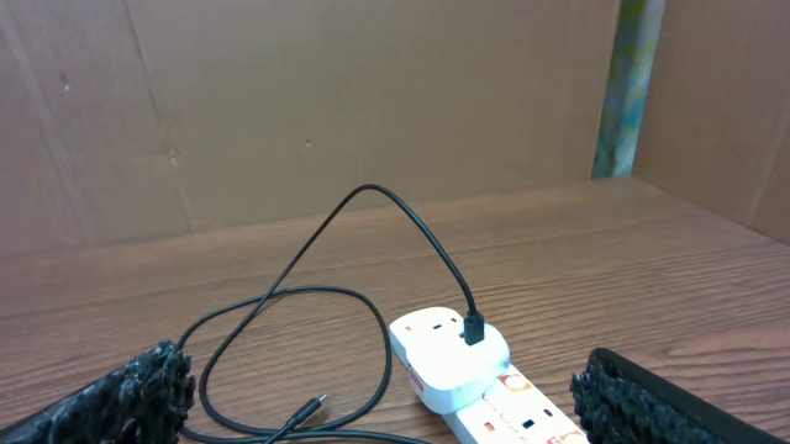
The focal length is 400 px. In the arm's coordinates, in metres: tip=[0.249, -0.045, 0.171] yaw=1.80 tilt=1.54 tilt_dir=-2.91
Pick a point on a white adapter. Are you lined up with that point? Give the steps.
White adapter: at (453, 369)
Where the gripper would land if lowered vertically: below the picture
Gap right in the picture ~ 0.032 m
Gap up in the picture ~ 0.124 m
Picture right, in the arm's axes = (cos(yaw), sin(yaw)) = (cos(1.80), sin(1.80)) = (-0.227, 0.974)
Picture up, in the arm's axes = (-sin(yaw), cos(yaw)) = (-0.974, -0.227)
Move = gap right * picture right + gap up * picture up = 0.032 * (-0.227, 0.974) + 0.124 * (-0.974, -0.227) = (-0.128, 0.003) m
Target = tip + move = (0.249, -0.045) + (-0.128, 0.003) = (0.121, -0.042) m
Distance to move = sqrt((-0.128)**2 + 0.003**2) = 0.128 m
Lined up (within 0.02 m)? 0.128 >= 0.02, so no
